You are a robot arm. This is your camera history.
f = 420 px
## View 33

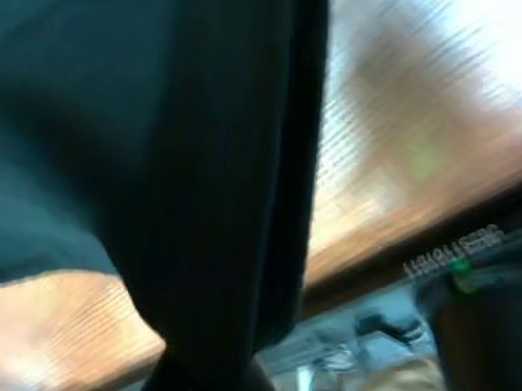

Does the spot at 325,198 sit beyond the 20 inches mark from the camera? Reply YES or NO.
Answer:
NO
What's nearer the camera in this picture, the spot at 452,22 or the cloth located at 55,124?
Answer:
the spot at 452,22
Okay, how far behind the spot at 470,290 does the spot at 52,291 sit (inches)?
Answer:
3.9 inches
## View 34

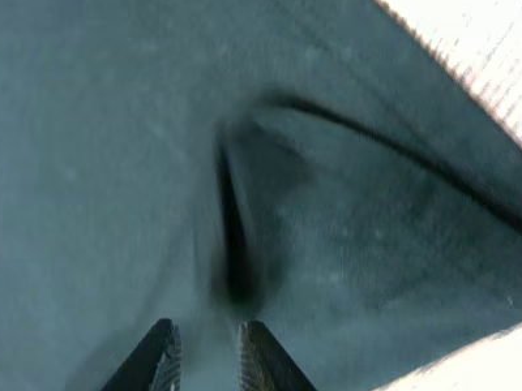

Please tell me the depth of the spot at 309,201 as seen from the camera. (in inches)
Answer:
5.9 inches
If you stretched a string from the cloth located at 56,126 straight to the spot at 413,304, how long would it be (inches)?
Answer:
6.2 inches
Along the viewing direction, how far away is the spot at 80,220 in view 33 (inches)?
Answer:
8.7 inches
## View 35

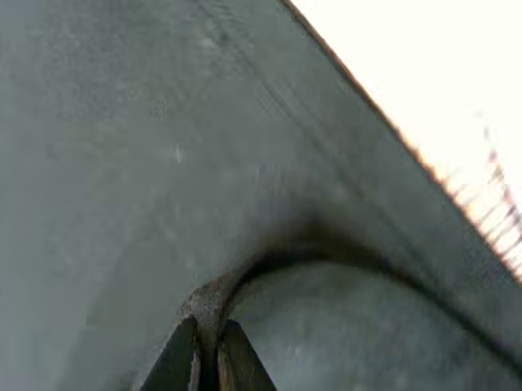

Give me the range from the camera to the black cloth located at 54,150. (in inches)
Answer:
6.5 inches
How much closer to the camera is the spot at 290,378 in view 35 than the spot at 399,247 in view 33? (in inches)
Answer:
1.9 inches
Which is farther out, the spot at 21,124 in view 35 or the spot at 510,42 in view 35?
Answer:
the spot at 21,124 in view 35
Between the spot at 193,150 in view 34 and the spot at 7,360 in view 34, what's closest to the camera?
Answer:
the spot at 193,150 in view 34
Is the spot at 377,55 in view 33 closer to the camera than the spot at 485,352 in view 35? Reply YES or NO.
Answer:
NO
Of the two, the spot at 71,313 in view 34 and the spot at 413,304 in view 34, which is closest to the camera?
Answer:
the spot at 413,304 in view 34
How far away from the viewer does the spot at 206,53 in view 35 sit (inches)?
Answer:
5.0 inches
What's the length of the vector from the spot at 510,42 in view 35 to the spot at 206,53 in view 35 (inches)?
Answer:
3.0 inches
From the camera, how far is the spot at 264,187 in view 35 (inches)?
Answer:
5.3 inches
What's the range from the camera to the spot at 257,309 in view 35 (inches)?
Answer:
5.9 inches
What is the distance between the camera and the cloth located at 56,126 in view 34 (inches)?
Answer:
6.8 inches
